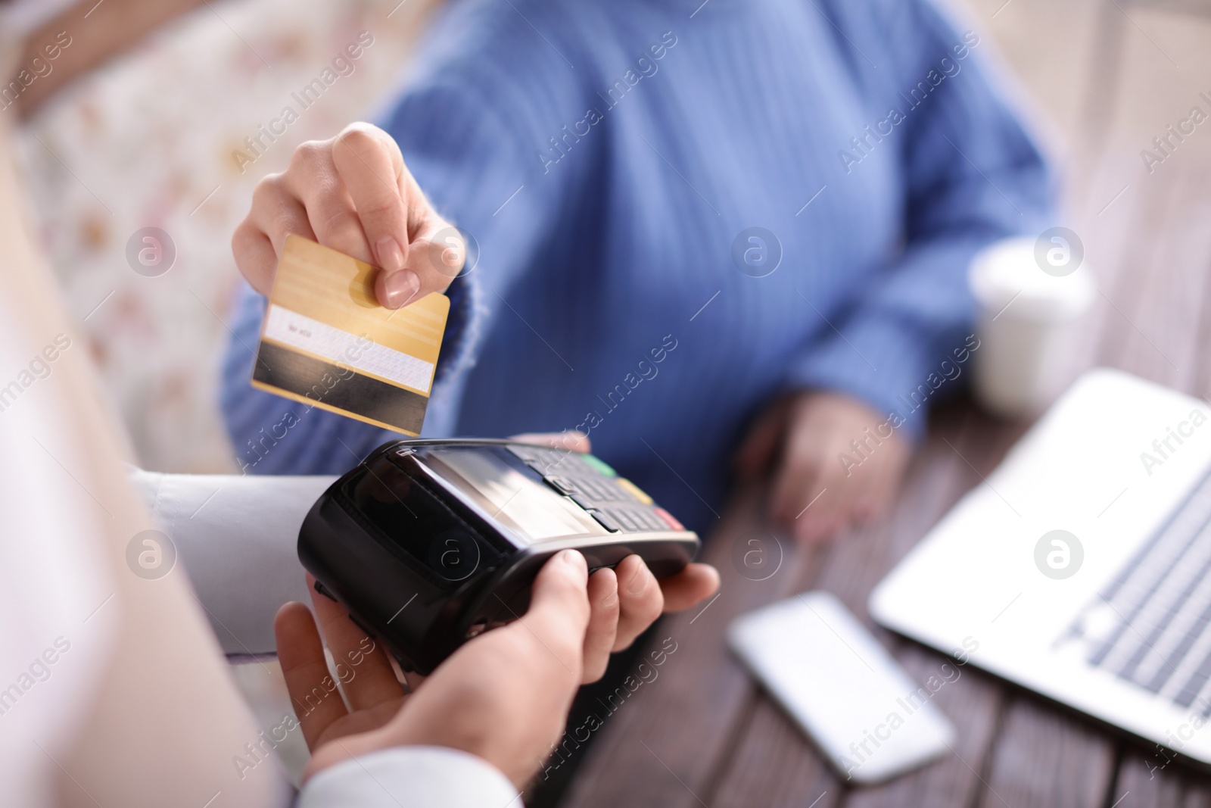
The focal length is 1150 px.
The distance from the camera to the gold credit card comes out to 49.6 cm.
The scene depth at point <243, 492> is 59.1 cm.
Point <51, 584> sits 54.3 cm from the camera.
distance from point <20, 386> to the gold credit card at <347, 339> is roughly 17.0 cm
The z-distance from the camera to point <20, 386> is 54.0 cm.
